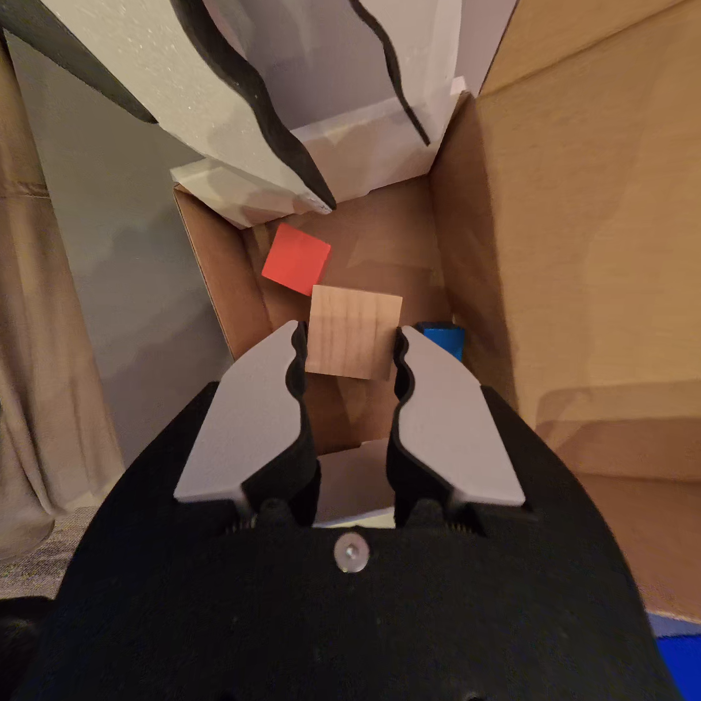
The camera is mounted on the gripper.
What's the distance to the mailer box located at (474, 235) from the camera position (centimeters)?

12.0 cm

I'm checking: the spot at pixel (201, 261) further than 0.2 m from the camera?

Nope

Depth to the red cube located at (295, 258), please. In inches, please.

5.3 in

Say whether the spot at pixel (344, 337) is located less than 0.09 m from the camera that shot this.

Nope

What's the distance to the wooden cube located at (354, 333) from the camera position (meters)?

0.129 m

